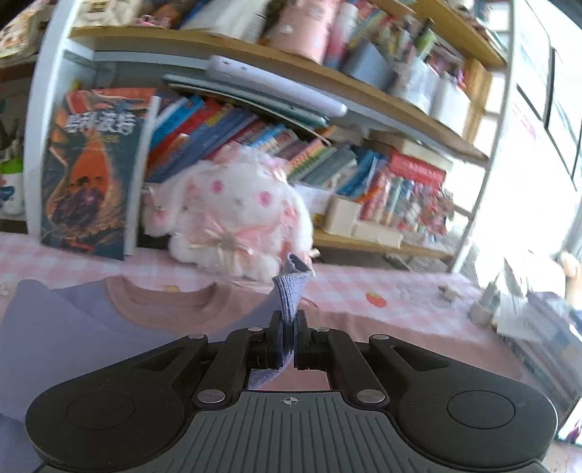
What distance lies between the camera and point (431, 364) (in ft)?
0.237

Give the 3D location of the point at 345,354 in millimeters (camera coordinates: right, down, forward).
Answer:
(17, 34, 83)

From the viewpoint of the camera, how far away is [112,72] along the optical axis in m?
0.427

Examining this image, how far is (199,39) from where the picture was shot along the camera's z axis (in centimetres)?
28.0

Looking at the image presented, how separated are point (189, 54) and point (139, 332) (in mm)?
416

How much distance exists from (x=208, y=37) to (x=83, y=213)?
11.79 inches

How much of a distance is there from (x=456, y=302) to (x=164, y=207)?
0.563 m

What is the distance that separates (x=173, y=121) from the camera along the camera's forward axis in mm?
383

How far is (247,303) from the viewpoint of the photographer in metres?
0.297

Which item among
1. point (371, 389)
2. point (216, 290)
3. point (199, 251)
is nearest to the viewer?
point (371, 389)

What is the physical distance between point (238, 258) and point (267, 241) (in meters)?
0.045

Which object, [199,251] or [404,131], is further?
[404,131]

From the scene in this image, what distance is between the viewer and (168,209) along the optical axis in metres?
0.342

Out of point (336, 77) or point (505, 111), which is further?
point (505, 111)

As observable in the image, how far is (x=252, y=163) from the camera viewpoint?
325 millimetres

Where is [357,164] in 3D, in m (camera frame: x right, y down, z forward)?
(0.136, -0.182, 0.539)

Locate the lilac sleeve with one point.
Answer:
(288, 291)

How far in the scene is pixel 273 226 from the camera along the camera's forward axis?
1.158 ft
